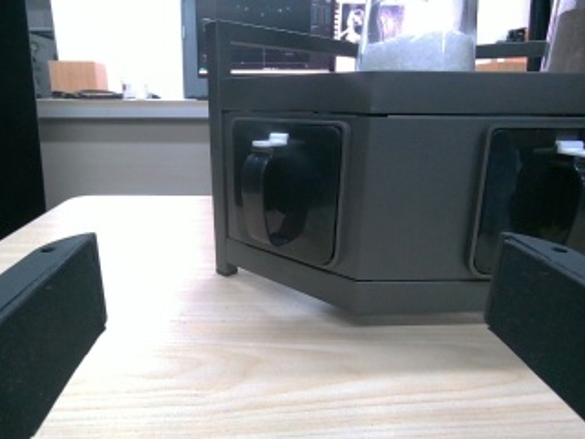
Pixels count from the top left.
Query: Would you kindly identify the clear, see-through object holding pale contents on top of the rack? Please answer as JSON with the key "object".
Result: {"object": "transparent container"}
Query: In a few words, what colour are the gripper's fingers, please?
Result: Black
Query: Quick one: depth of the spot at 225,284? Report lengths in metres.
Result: Roughly 0.302m
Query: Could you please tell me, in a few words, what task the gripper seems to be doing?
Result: Approaching a dark storage rack
